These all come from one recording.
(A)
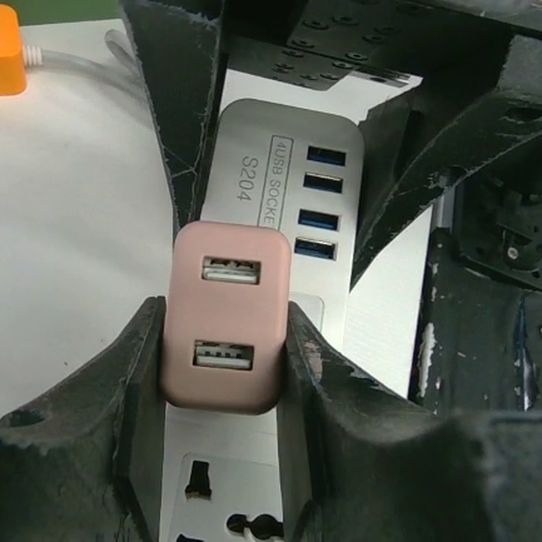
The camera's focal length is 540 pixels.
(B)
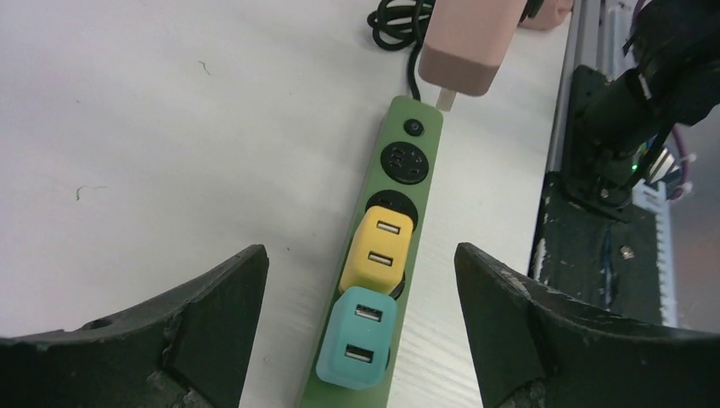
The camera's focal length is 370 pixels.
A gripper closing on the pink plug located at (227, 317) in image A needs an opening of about 2.5 cm.
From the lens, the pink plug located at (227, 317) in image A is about 11.2 cm away.
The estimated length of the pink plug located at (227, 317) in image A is 3.9 cm.
